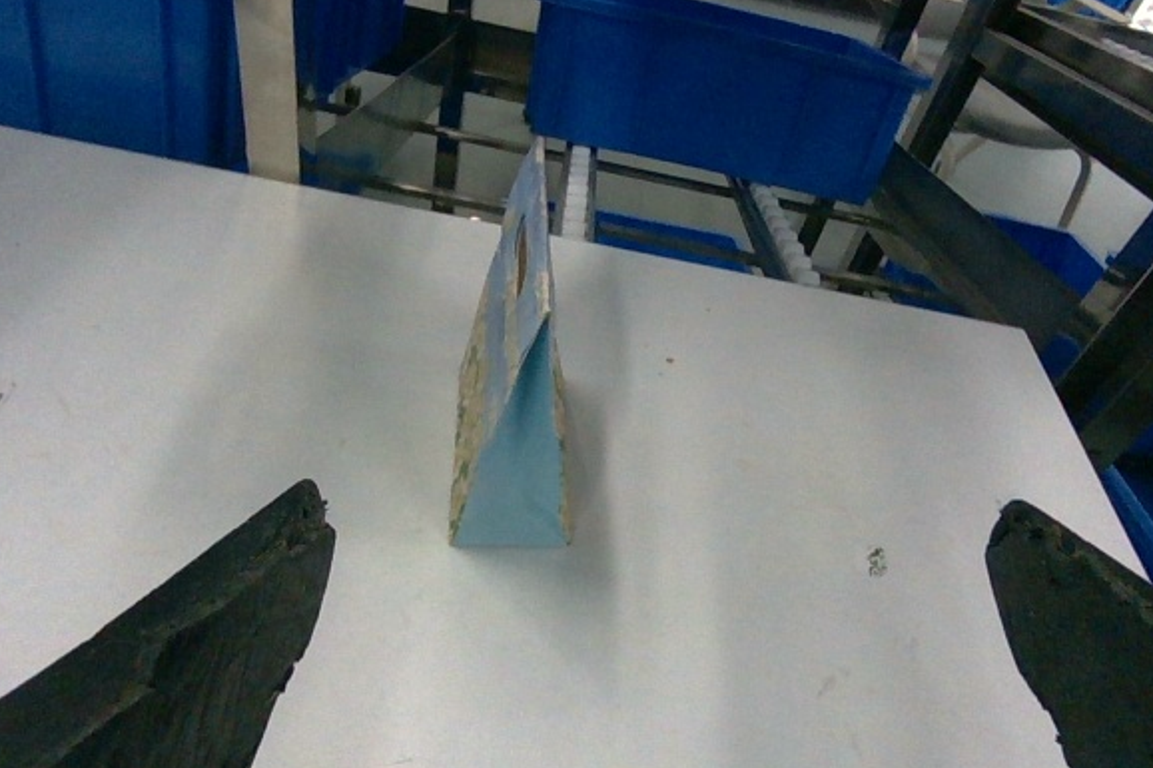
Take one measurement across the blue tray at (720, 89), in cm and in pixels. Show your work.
Actual size ≈ 43.7 cm
Endpoints: (535, 48), (897, 129)
Size in the image = sqrt((897 - 535)^2 + (129 - 48)^2) = 371 px
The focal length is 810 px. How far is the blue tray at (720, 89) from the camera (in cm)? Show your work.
Distance = focal length * actual size / size in the image = 810 * 43.7 / 371 = 95.4 cm
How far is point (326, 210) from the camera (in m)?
0.56
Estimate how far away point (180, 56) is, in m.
0.60
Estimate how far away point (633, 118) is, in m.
0.96
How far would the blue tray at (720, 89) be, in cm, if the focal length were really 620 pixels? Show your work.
Distance = focal length * actual size / size in the image = 620 * 43.7 / 371 = 73.0 cm
